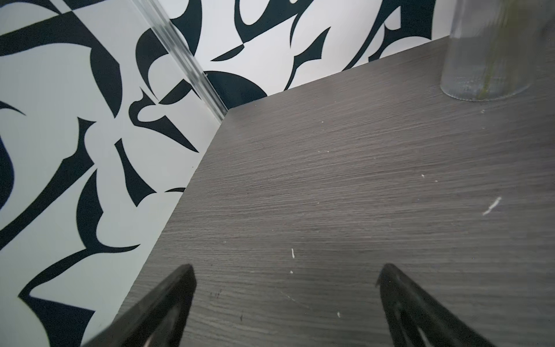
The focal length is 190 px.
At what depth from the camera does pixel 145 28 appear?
442 millimetres

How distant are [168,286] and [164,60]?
0.55 metres

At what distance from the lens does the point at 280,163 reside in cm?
32.2

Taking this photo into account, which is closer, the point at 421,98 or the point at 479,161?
the point at 479,161

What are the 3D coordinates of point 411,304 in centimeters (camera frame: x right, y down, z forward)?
(4.7, 4.8, 7.2)

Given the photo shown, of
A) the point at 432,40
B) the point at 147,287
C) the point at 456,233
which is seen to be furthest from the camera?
the point at 432,40

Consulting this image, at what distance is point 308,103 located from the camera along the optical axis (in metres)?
0.41

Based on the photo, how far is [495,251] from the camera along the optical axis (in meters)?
0.15

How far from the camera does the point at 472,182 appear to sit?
0.611ft

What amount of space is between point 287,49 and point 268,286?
45.7 cm

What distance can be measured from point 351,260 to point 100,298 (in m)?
0.38

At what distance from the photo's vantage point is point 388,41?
0.42 meters

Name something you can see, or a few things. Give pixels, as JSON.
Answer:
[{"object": "clear vase", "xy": [486, 60]}]

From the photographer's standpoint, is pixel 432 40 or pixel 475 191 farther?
pixel 432 40

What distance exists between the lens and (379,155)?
9.88 inches

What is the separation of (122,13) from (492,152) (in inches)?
25.76

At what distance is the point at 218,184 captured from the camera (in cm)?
35.7

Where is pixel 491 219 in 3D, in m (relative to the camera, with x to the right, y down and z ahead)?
(0.175, 0.042, 0.163)
